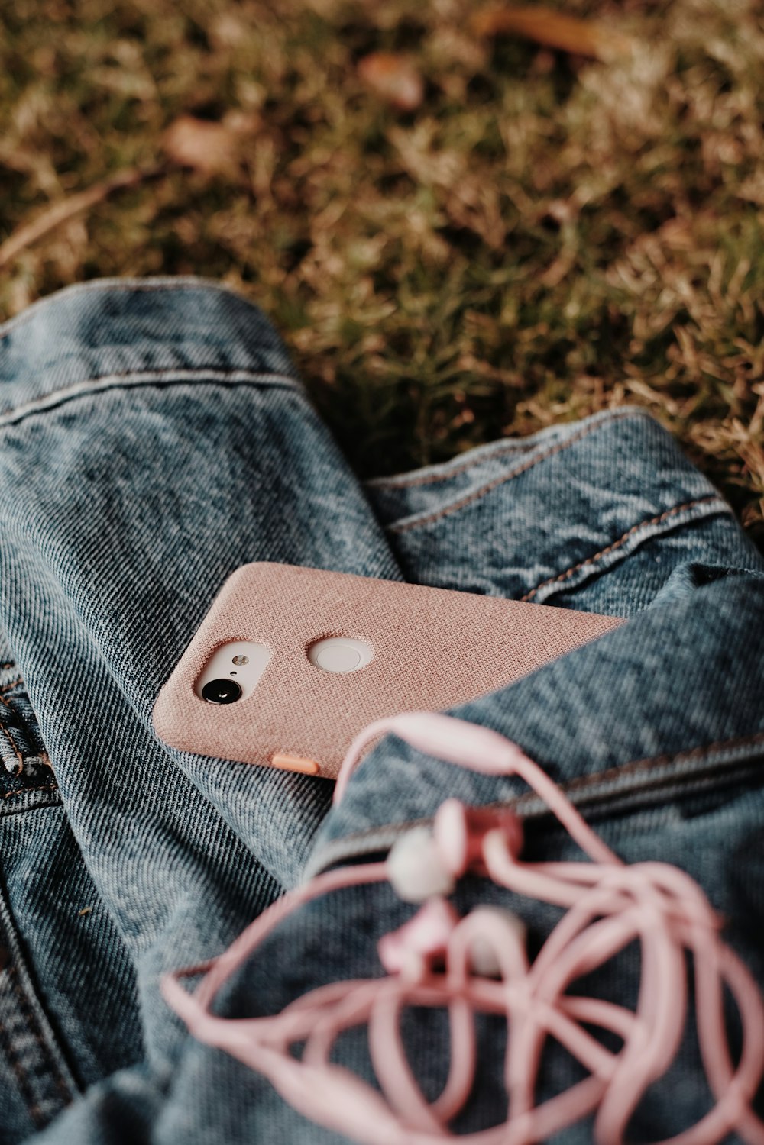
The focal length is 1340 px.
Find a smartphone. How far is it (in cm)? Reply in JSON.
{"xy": [345, 661], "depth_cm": 31.9}
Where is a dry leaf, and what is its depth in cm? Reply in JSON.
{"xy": [208, 142], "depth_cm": 55.6}
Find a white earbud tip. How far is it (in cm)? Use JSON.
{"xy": [417, 867], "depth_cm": 25.8}
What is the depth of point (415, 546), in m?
0.365
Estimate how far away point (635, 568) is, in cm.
34.3
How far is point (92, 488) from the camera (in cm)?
35.3
